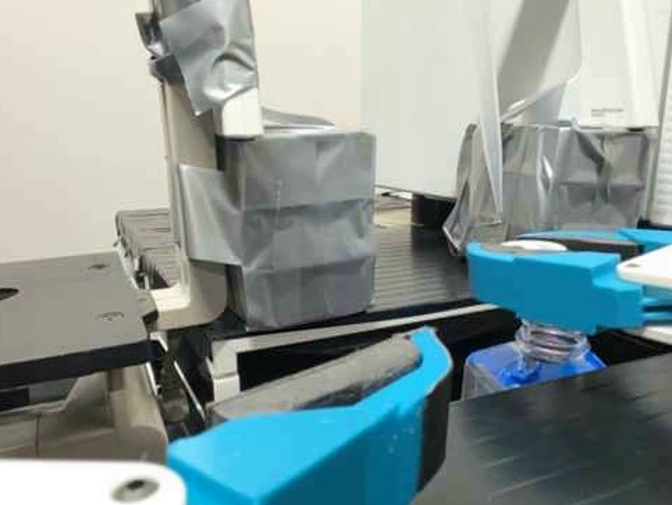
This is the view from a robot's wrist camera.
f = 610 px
The distance between the lens and the threaded plastic bottle at [539, 359] is 0.338 m.
Measured from the camera, the farther of the spot at pixel [475, 376] and the spot at pixel [420, 130] is the spot at pixel [420, 130].
The distance from the camera to the spot at pixel [125, 338] is 0.281 m.
The estimated depth of the spot at pixel [174, 56] from the camera is 0.308 m.
